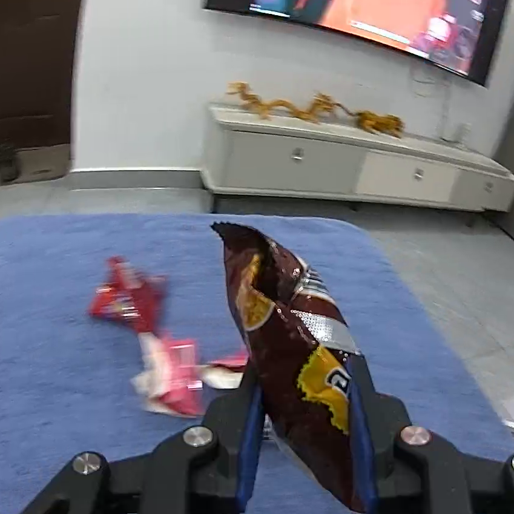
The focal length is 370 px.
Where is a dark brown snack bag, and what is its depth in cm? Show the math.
Location: (293, 331)
Edges: (258, 377), (355, 344)
Apparent size = sqrt((355 - 258)^2 + (377 - 344)^2) = 102 px
Physical size ≈ 3.0 cm
Distance = focal length * physical size / apparent size = 370 * 3.0 / 102 = 10.9 cm
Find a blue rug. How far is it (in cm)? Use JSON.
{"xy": [14, 383], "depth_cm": 23.2}
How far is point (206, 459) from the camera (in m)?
0.071
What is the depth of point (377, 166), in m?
1.606
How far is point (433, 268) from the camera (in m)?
1.562
